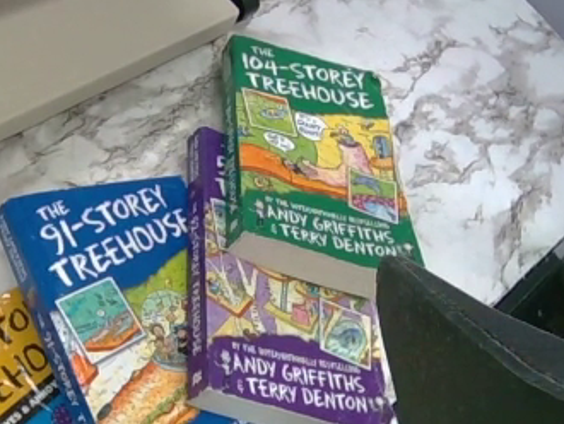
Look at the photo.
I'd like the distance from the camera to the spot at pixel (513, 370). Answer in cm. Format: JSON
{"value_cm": 8.9}
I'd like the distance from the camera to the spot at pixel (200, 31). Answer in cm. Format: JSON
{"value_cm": 50.9}
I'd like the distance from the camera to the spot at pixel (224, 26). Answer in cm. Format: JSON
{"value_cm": 53.2}
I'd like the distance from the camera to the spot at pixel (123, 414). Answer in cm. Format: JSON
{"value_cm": 33.2}
